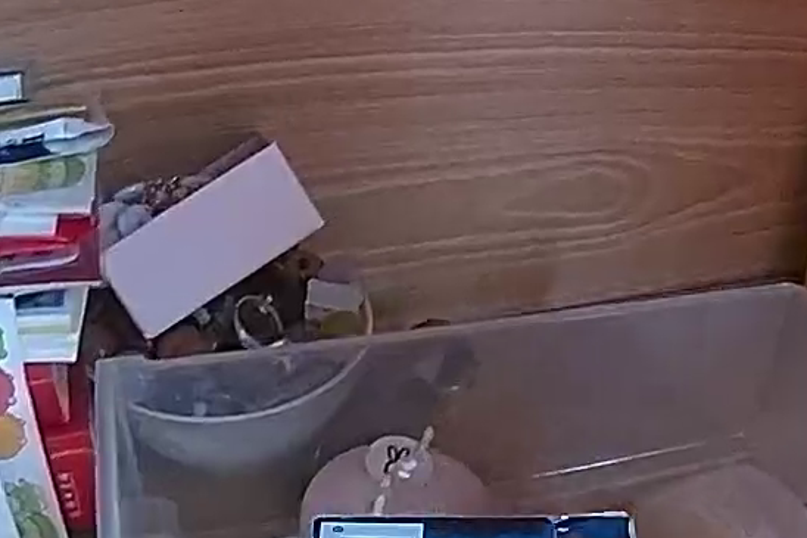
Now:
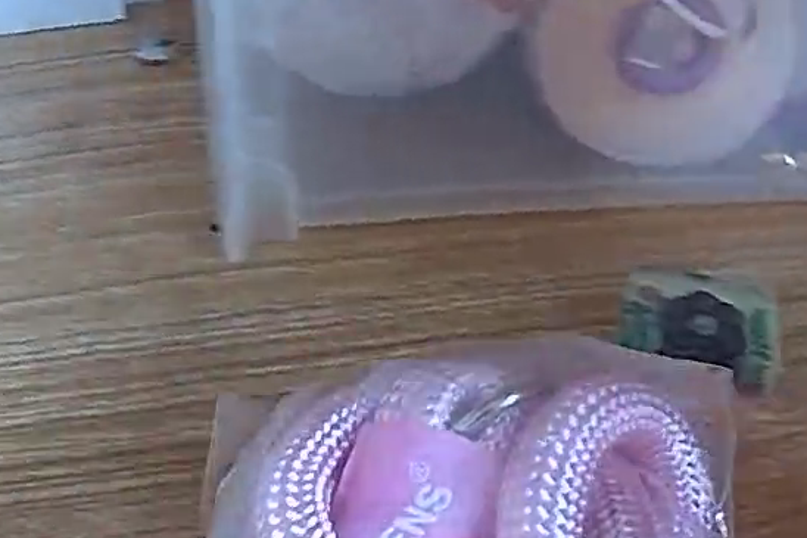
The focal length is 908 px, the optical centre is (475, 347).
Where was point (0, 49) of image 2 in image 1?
out of view
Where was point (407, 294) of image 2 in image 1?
out of view
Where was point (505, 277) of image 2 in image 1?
out of view
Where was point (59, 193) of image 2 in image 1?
out of view
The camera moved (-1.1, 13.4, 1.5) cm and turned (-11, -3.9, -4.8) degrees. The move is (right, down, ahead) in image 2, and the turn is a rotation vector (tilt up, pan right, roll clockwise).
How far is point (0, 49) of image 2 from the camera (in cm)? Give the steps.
In image 1: out of view, so can't triangulate
Depth by eye ≈ 25.9 cm
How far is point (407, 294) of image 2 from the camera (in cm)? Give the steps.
In image 1: out of view, so can't triangulate
Depth by eye ≈ 19.7 cm
